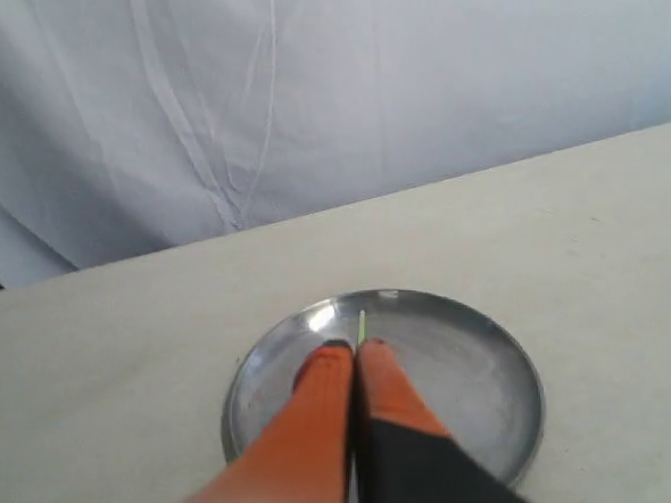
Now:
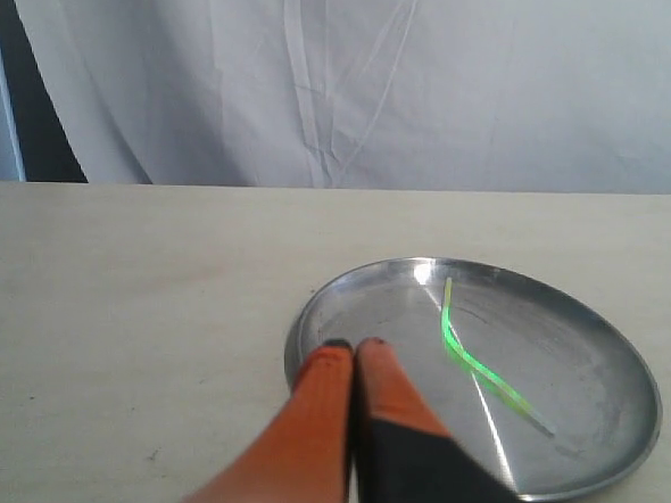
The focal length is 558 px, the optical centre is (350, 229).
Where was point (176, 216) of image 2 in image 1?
[92, 309]
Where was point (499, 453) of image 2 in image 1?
hidden
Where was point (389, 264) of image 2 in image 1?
[302, 314]
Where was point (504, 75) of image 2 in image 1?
[376, 77]
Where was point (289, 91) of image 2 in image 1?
[174, 141]
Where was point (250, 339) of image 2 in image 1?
[188, 432]
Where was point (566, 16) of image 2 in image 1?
[420, 10]
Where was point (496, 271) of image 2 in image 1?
[396, 293]
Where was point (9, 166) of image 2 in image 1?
out of view
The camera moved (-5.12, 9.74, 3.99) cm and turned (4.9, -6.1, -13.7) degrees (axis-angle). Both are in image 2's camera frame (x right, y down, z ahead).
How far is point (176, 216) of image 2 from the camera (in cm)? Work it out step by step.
In image 1: (92, 309)
Lens distortion: small
With the camera's turn undone = (92, 309) rotated by (-4.9, 6.1, 13.7) degrees = (142, 299)
Shift in y = 299 - 216 = 83 px
Pixels from centre = 299 - 229 = 70 px
Depth = (focal length * move down - pixels from centre * move ahead) / shift = (558 * 9.74 - 70 * 3.99) / 83 = (5434.92 - 279.3) / 83 = 5155.62 / 83 = 62.1 cm
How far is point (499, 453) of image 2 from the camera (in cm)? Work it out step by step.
In image 1: hidden, so can't triangulate
Depth ~ 36.5 cm
